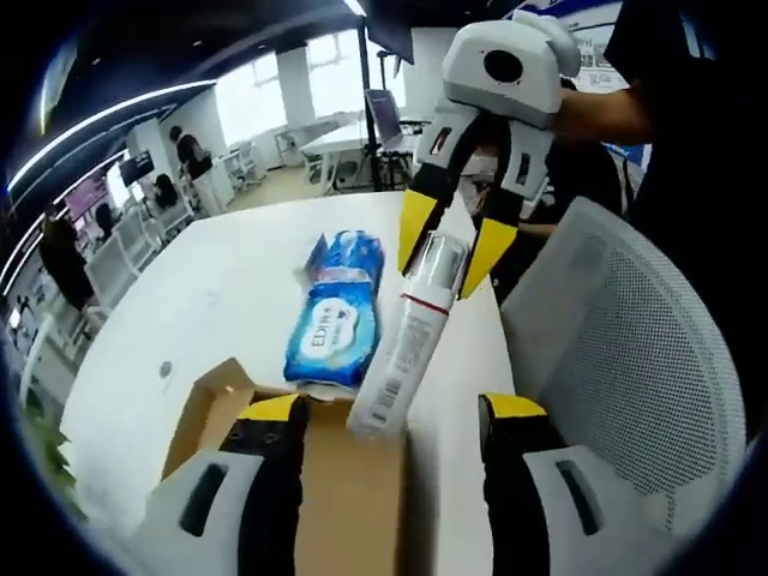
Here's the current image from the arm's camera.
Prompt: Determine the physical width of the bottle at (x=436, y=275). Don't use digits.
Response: Twenty-five millimetres

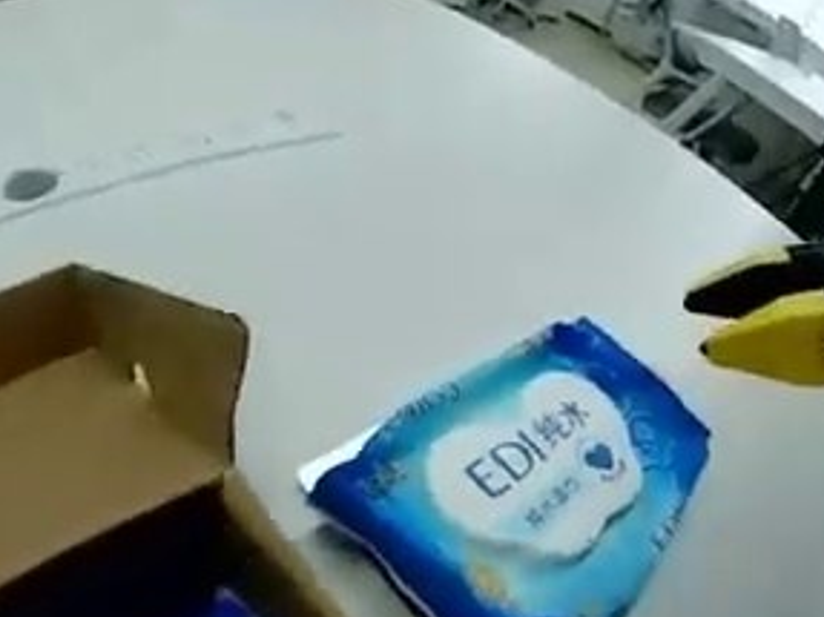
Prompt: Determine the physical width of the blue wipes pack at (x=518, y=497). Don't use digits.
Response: One hundred twenty millimetres

